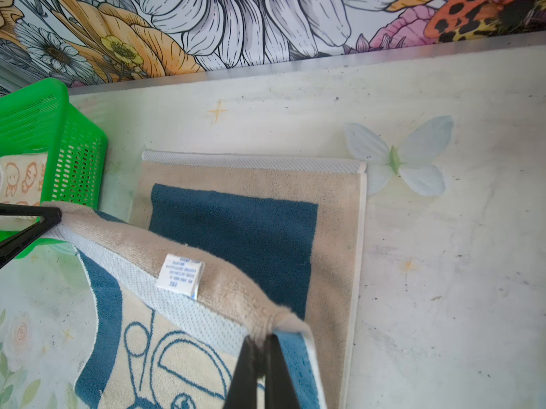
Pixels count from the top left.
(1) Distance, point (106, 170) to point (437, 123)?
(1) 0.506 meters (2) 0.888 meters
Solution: 1
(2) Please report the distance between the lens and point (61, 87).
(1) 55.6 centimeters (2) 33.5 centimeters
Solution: 2
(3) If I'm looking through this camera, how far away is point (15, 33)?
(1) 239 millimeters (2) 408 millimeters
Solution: 2
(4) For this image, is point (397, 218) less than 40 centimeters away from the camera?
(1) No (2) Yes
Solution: 2
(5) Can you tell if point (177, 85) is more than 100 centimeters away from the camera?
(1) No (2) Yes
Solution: 1
